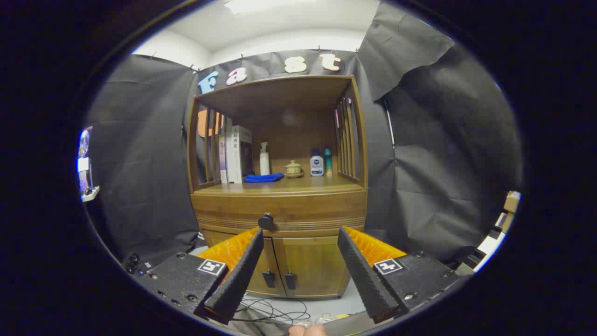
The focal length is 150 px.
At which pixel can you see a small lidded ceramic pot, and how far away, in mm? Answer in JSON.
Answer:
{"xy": [293, 169], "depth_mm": 654}

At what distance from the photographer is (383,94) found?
836mm

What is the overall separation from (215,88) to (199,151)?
736 millimetres

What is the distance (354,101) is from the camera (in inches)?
14.44

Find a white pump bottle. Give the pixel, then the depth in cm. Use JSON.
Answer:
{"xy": [265, 158], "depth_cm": 68.4}

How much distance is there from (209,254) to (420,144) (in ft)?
3.240

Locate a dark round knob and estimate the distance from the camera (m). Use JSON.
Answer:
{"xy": [265, 221], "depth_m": 0.344}

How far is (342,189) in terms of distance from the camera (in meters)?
0.388

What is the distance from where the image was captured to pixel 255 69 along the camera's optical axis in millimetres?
1008

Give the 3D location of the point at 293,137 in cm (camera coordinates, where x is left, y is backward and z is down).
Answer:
(4.7, -72.0, -18.4)

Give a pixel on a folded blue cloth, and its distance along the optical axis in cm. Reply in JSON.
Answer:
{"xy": [264, 178], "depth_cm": 58.9}

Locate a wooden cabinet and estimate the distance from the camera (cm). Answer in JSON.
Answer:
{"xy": [280, 205], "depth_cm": 37.8}

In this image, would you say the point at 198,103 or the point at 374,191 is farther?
the point at 374,191

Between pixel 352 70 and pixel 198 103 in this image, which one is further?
pixel 352 70

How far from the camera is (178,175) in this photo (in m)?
1.015

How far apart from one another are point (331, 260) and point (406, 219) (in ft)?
1.820

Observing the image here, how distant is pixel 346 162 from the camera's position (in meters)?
0.552

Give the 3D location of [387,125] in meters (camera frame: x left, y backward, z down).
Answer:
(-0.594, -0.894, -0.372)

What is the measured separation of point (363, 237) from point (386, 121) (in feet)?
3.476

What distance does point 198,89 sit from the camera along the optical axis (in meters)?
1.074

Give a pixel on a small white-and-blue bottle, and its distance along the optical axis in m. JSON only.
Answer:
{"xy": [316, 164], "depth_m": 0.688}

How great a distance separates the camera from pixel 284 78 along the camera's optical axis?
0.369 metres

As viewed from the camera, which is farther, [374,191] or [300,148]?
[374,191]
